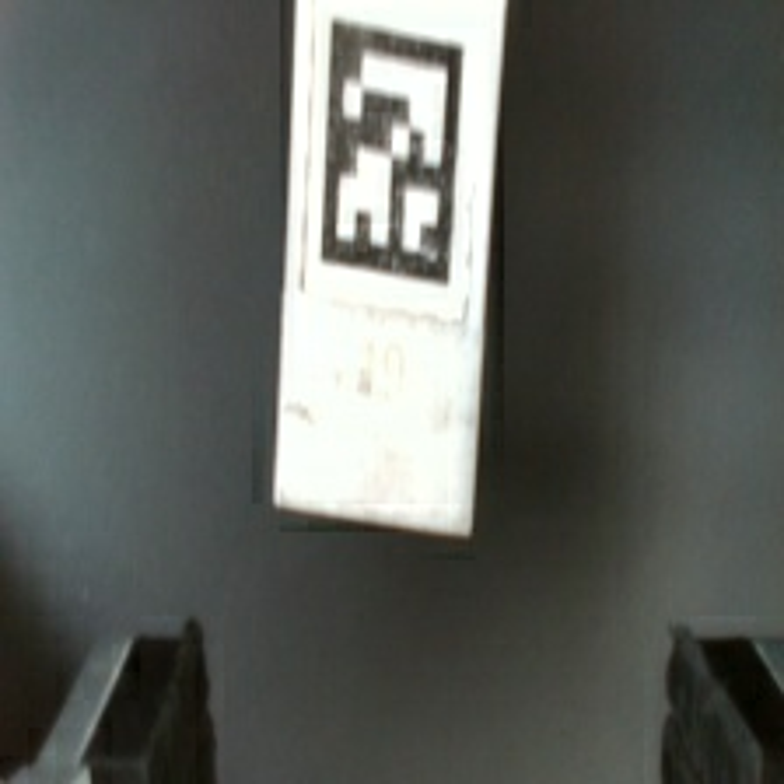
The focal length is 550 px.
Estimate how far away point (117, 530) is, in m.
0.112
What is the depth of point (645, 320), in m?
0.118
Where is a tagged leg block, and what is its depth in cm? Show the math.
Pixel: (386, 299)
Edges: (286, 257), (485, 269)
Span in the image = sqrt((485 - 286)^2 + (269 - 257)^2) = 199 px
Actual span ≈ 3.0 cm
Distance from the camera = focal length * actual span / span in the image = 550 * 3.0 / 199 = 8.3 cm
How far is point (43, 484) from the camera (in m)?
0.111
